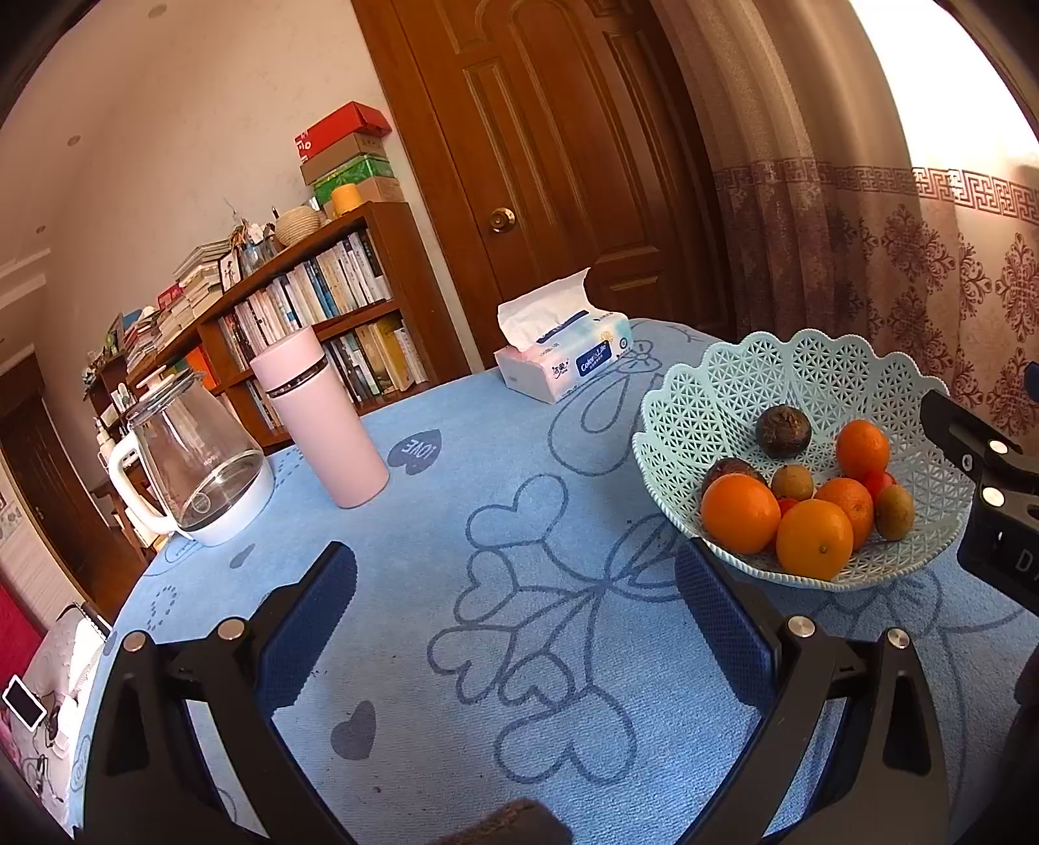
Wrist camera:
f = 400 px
(1) Please work out how wide the tissue pack at pixel (578,338) is.
[a] 80 mm
[b] 145 mm
Solution: [b]
(2) Seen from the camera, which is farther off, the tissue pack at pixel (578,338) or the fruit basket at pixel (701,418)?
[a] the tissue pack
[b] the fruit basket
Solution: [a]
